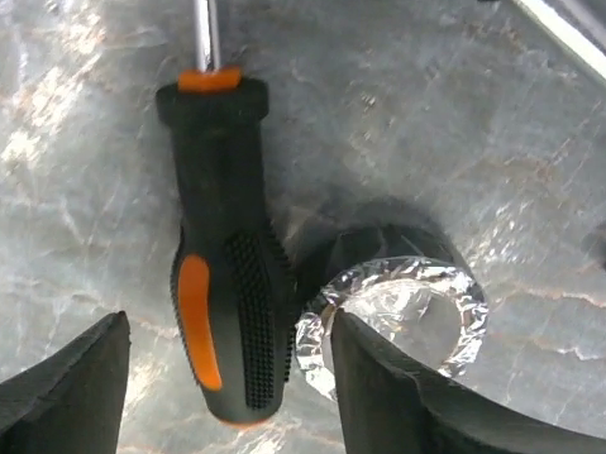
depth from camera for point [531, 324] 18.1 centimeters from the camera.
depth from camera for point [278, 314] 13.7 centimeters from the camera.
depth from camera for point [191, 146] 12.2 centimeters from the camera.
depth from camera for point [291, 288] 14.1 centimeters from the camera.
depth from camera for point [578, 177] 15.7 centimeters from the camera.
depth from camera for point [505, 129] 14.8 centimeters from the camera.
